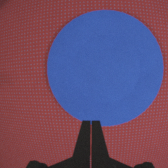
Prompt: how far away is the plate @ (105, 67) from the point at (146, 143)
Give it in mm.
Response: 238

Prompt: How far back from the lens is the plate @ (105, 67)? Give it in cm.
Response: 27.5

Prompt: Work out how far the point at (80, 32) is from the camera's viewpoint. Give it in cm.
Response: 26.2

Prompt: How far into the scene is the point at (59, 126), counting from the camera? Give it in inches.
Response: 12.4

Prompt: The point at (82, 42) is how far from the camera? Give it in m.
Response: 0.270

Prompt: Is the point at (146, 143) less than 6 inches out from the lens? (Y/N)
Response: N

